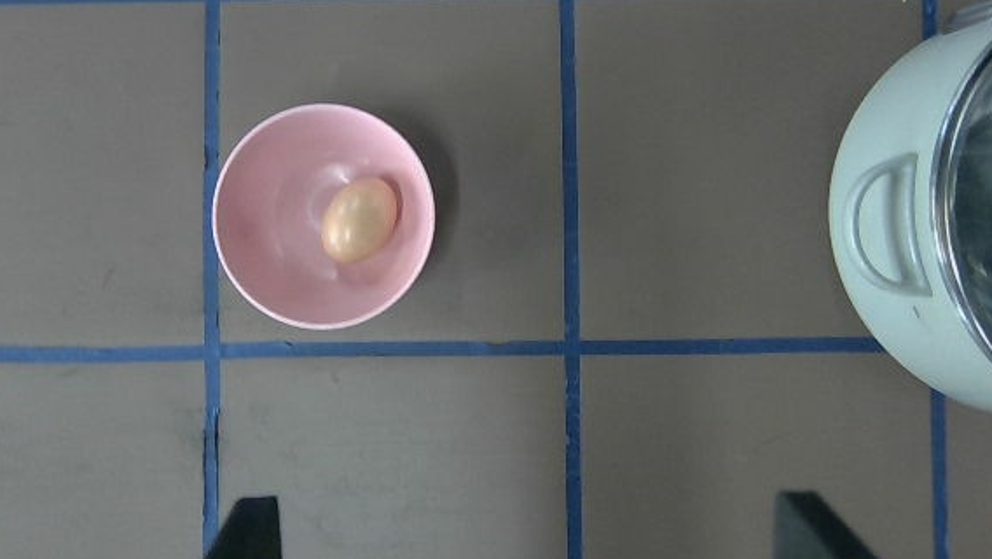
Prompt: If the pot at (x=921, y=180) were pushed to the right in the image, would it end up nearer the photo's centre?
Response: no

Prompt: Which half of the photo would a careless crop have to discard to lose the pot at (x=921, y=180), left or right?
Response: right

